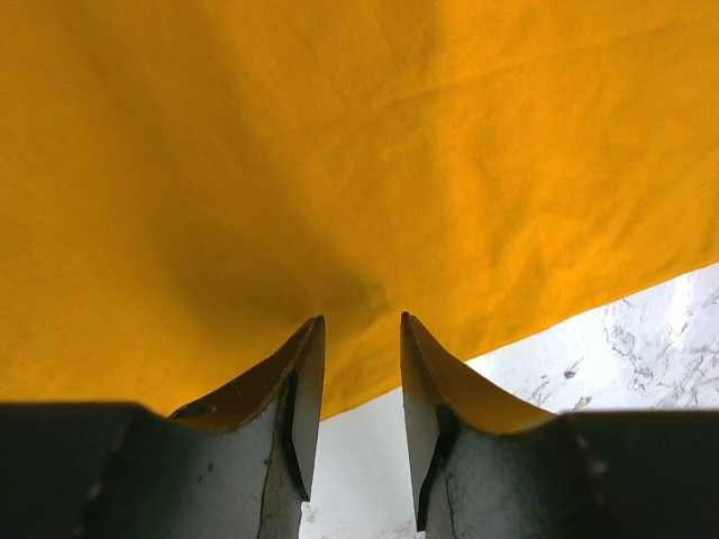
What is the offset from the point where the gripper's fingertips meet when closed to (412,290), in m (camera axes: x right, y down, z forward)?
(0.019, -0.012, 0.011)

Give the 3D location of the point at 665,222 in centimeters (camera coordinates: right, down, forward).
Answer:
(12.0, -1.9, 17.5)

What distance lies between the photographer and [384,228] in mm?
147

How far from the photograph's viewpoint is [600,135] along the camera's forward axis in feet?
0.49

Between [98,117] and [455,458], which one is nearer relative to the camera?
[455,458]

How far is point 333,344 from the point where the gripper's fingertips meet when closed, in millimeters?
19

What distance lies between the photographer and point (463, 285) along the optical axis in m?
0.17

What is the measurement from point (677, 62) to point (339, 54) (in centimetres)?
11.4

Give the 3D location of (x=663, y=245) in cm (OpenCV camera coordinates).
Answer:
(12.3, -1.1, 18.0)

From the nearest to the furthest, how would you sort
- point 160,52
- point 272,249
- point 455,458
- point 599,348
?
point 455,458 < point 160,52 < point 272,249 < point 599,348

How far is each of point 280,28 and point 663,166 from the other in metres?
0.14

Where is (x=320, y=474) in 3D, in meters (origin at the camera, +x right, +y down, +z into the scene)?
(-0.020, 0.092, 0.197)

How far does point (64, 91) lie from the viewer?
4.28 inches

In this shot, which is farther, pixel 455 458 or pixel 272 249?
pixel 272 249

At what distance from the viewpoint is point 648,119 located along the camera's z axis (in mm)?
152

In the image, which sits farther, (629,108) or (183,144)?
(629,108)

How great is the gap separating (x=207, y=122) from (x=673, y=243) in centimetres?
18.4

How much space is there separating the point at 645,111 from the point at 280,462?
0.526 ft

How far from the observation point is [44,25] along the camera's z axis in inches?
4.02

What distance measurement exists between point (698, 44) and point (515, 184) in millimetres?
74

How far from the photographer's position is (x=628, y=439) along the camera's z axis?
0.105ft

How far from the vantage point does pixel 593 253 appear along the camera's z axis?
0.17m

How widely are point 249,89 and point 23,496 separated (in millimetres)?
110

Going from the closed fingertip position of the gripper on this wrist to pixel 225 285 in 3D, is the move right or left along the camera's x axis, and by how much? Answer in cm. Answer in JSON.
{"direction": "left", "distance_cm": 4.4}

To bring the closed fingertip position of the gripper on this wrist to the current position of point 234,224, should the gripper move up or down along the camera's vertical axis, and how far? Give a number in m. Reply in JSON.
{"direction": "up", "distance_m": 0.033}

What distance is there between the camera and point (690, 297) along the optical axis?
0.20 meters

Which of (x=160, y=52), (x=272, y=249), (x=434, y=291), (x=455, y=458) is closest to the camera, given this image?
(x=455, y=458)
